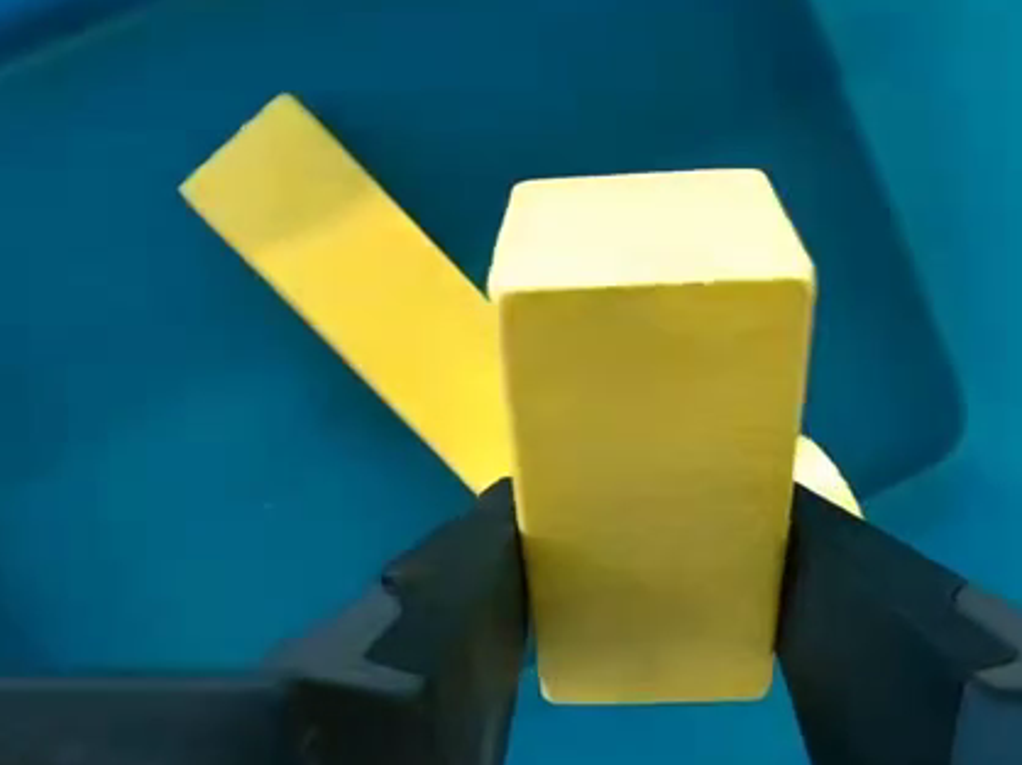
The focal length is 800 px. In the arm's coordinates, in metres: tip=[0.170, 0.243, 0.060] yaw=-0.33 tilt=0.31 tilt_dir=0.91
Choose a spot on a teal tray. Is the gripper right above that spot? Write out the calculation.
Teal tray: at (123, 448)
Where the gripper would land: (655, 519)
Error right in the picture ≈ -0.104 m
Error up in the picture ≈ 0.000 m
Picture right, in the arm's axes = (cos(yaw), sin(yaw)) = (cos(-0.33), sin(-0.33)) = (0.946, -0.324)
Picture up, in the arm's axes = (-sin(yaw), cos(yaw)) = (0.324, 0.946)
Move = error right × picture right + error up × picture up = -0.104 × (0.946, -0.324) + 0.000 × (0.324, 0.946) = (-0.098, 0.034) m
Target = tip + move = (0.170, 0.243) + (-0.098, 0.034) = (0.072, 0.277) m
Distance to move = √((-0.098)² + 0.034²) = 0.104 m
Lined up (within 0.02 m)? 0.104 ≥ 0.02, so no
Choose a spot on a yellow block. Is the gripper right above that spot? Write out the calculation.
Yellow block: at (651, 272)
Where the gripper would land: (655, 519)
Error right in the picture ≈ -0.007 m
Error up in the picture ≈ 0.032 m
Picture right, in the arm's axes = (cos(yaw), sin(yaw)) = (cos(-0.33), sin(-0.33)) = (0.946, -0.324)
Picture up, in the arm's axes = (-sin(yaw), cos(yaw)) = (0.324, 0.946)
Move = error right × picture right + error up × picture up = -0.007 × (0.946, -0.324) + 0.032 × (0.324, 0.946) = (0.004, 0.033) m
Target = tip + move = (0.170, 0.243) + (0.004, 0.033) = (0.174, 0.276) m
Distance to move = √(0.004² + 0.033²) = 0.033 m
Lined up (within 0.02 m)? 0.033 ≥ 0.02, so no
